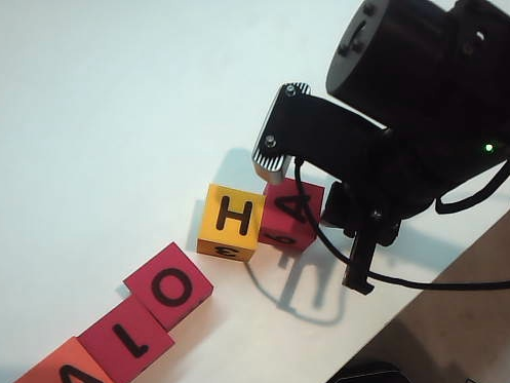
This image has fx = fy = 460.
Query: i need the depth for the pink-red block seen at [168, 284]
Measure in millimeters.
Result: Depth: 375 millimeters.
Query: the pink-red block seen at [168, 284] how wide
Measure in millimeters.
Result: The pink-red block seen at [168, 284]: about 50 millimeters.
